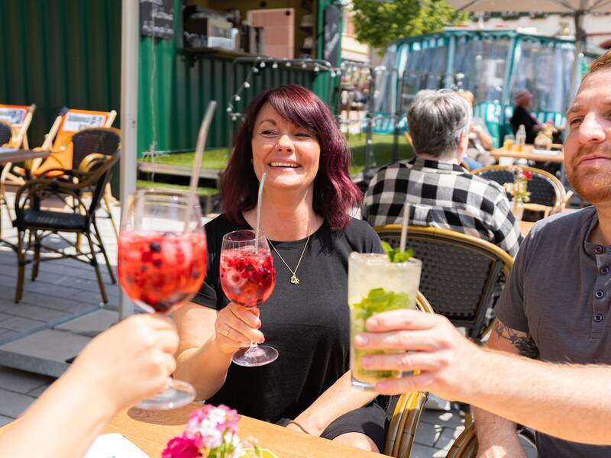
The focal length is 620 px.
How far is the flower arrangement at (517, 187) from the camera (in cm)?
350.0
